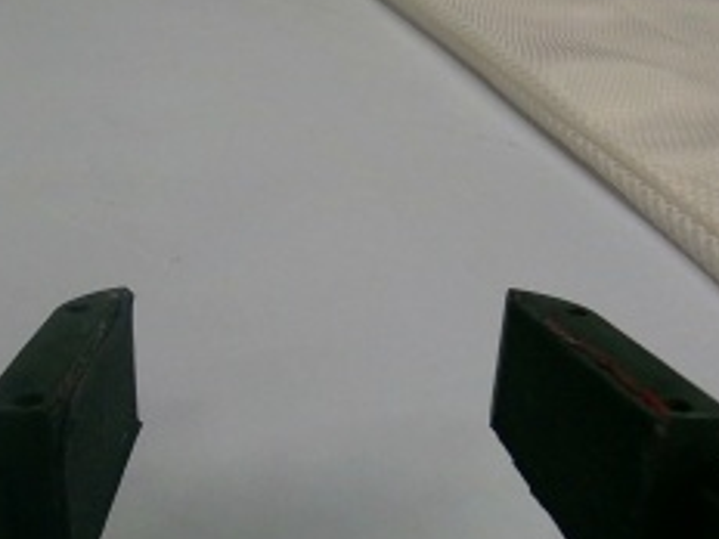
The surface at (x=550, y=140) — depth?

Its depth is about 29.3 cm.

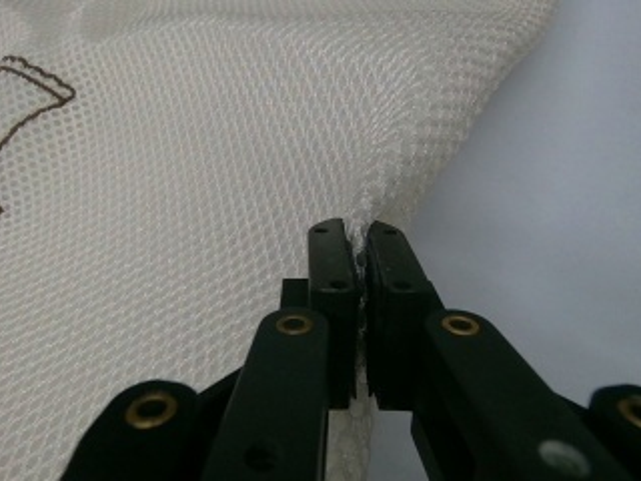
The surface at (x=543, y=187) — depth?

Its depth is about 15.4 cm.

